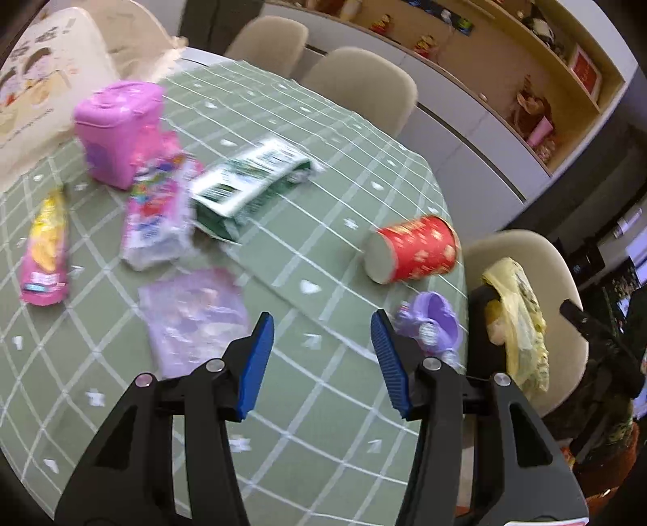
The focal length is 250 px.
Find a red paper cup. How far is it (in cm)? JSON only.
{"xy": [417, 253], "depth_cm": 21.6}
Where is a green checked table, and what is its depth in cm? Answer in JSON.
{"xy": [324, 405], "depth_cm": 16.7}
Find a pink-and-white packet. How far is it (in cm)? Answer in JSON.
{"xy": [156, 219], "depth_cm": 16.4}
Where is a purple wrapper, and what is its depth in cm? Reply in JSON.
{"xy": [194, 318], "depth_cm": 16.5}
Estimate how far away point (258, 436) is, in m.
0.138
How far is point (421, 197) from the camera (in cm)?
37.7
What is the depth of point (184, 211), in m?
0.173
